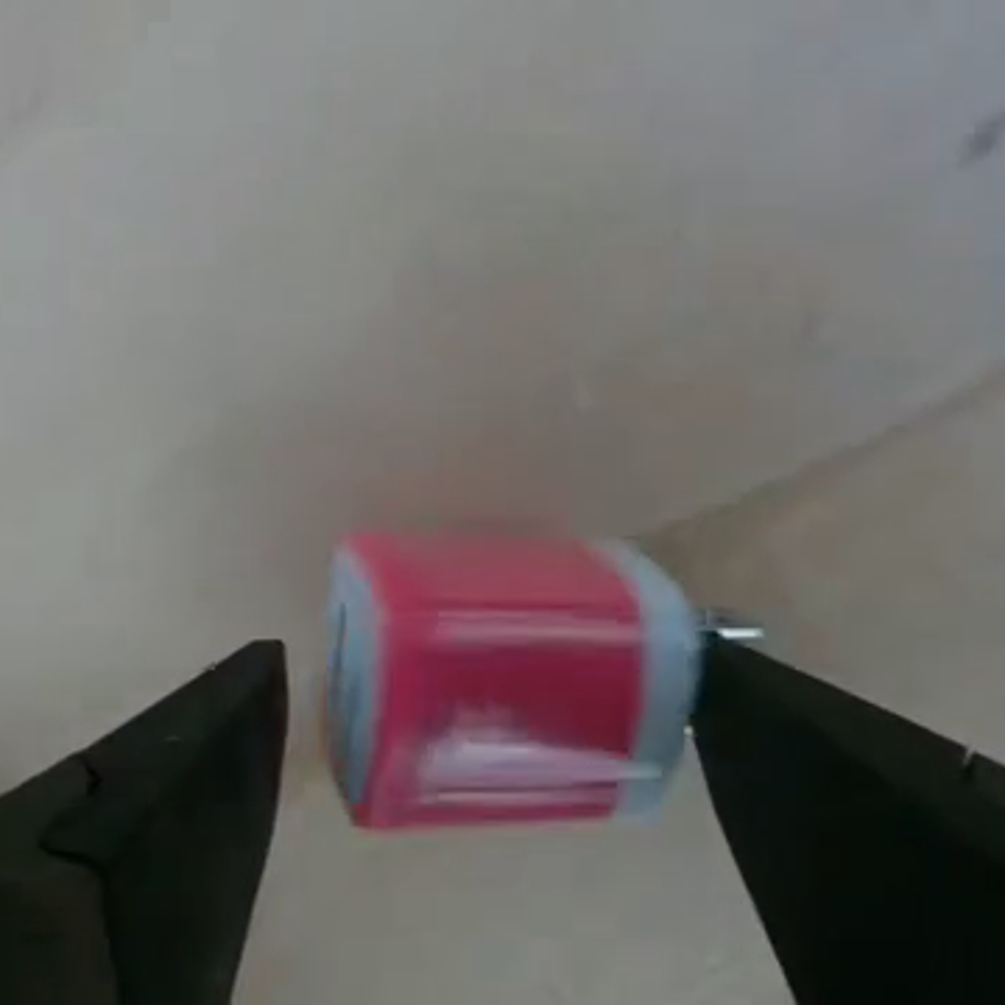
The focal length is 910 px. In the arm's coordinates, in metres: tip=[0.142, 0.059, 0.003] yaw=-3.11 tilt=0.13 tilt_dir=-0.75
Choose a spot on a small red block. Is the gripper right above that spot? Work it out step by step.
Small red block: at (509, 679)
Spot straight below the gripper: (484, 672)
Error right in the picture ~ 0.002 m
Error up in the picture ~ 0.007 m
Picture right, in the arm's axes = (cos(yaw), sin(yaw)) = (cos(-3.11), sin(-3.11)) = (-1.000, -0.032)
Picture up, in the arm's axes = (-sin(yaw), cos(yaw)) = (0.032, -1.000)
Move = error right * picture right + error up * picture up = 0.002 * (-1.000, -0.032) + 0.007 * (0.032, -1.000) = (-0.002, -0.007) m
Goal = tip + move = (0.142, 0.059) + (-0.002, -0.007) = (0.140, 0.052) m
Distance to move = sqrt((-0.002)**2 + (-0.007)**2) = 0.007 m
Lined up (within 0.02 m)? 0.007 < 0.02, so yes
